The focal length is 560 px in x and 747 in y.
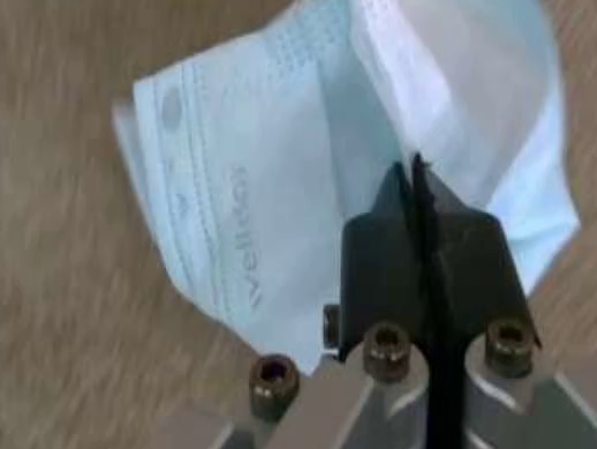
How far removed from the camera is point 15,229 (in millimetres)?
146

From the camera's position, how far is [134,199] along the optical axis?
0.149 m

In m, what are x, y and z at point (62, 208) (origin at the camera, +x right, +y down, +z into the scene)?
(-0.058, -0.003, 0.147)

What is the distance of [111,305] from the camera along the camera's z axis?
5.74 inches

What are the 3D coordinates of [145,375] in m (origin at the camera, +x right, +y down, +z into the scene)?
(-0.037, 0.028, 0.145)

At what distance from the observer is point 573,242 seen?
0.506 ft

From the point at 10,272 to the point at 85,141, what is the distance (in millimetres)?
30

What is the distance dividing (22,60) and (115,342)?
0.191 feet

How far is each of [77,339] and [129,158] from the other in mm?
36

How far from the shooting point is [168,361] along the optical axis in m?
0.146

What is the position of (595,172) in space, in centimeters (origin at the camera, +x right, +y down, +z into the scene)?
(8.6, -1.1, 15.3)

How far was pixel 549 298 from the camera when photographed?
150 mm

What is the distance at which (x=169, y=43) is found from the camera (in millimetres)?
150

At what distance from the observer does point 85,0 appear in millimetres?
150

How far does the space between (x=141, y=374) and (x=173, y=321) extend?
0.040ft

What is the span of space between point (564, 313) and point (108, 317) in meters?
0.121

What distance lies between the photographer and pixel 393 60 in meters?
0.137
